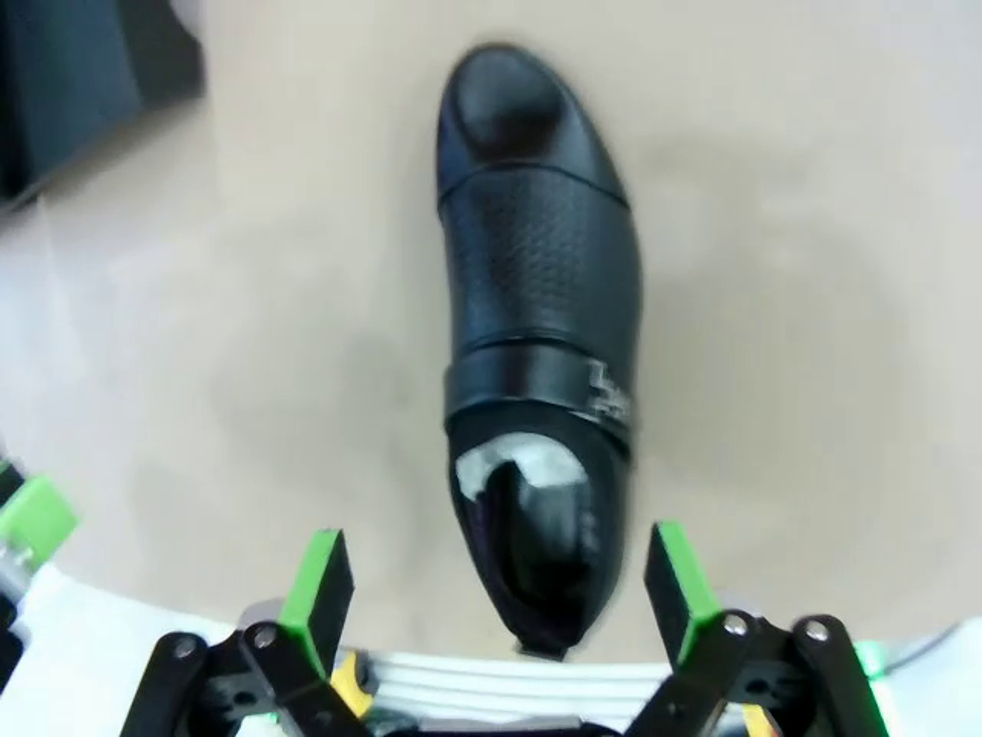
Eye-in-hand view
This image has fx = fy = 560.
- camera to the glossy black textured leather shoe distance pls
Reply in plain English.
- The depth is 21.6 centimeters.
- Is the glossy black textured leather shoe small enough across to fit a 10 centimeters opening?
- Yes.
